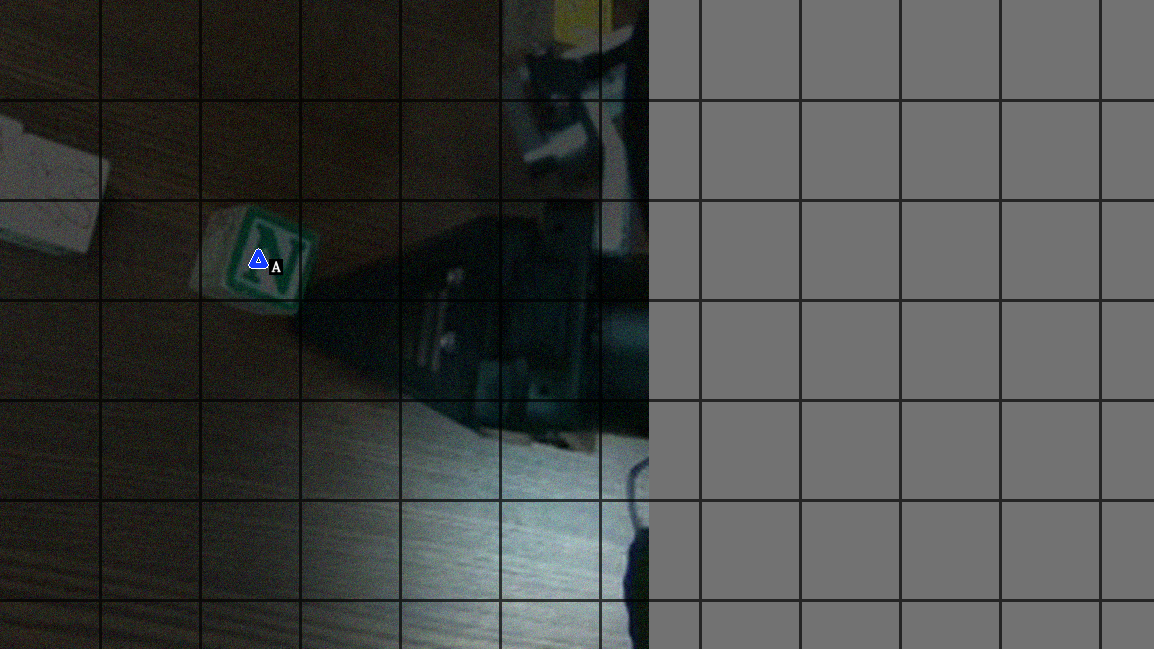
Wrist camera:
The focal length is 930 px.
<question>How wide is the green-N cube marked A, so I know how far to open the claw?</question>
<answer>3.8 centimeters</answer>
